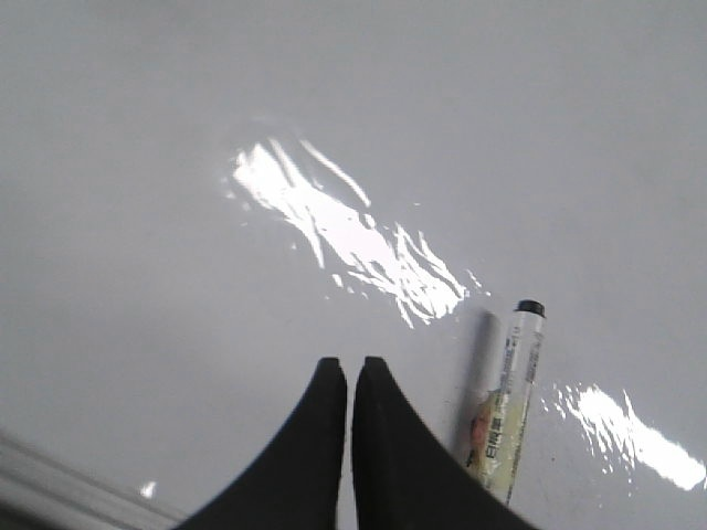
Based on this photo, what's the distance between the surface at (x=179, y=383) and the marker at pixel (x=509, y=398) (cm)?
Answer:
Straight line: 15.8cm.
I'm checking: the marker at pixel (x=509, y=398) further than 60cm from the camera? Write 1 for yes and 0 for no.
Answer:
0
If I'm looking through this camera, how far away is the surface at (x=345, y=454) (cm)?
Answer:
About 9.1cm from the camera.
